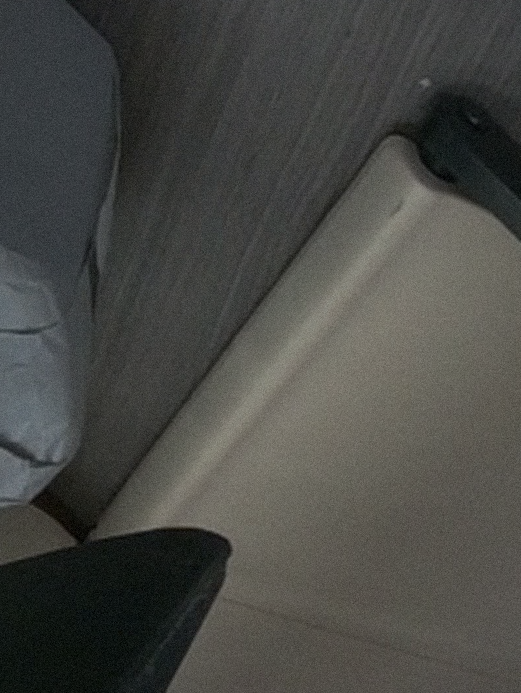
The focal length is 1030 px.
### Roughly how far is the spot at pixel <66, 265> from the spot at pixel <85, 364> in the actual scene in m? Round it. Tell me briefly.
I get 0.03 metres.

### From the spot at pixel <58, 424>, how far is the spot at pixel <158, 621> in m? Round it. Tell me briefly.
Roughly 0.14 metres in a straight line.

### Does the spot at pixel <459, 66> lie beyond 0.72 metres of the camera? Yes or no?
no

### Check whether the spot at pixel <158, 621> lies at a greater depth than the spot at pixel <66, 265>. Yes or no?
no

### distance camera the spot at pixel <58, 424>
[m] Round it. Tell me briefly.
Somewhere near 0.25 metres.

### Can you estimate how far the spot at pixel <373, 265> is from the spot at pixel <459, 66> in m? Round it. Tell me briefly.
Best guess: 0.07 metres.

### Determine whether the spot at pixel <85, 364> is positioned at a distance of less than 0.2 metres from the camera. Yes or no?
no

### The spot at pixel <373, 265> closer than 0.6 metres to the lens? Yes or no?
yes

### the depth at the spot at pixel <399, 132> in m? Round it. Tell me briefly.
Around 0.32 metres.

